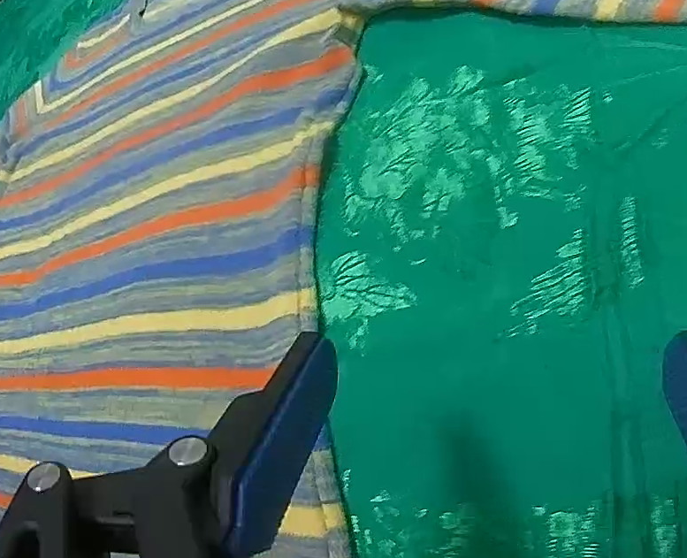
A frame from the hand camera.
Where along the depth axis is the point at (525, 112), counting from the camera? Roughly 20.2 centimeters.
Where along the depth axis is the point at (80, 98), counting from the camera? Roughly 44.0 centimeters.
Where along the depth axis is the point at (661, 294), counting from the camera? Roughly 14.8 centimeters.
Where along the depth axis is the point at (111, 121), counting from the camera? Roughly 38.0 centimeters.
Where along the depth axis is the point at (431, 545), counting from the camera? Roughly 15.7 centimeters.
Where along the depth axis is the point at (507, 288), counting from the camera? Roughly 17.6 centimeters.
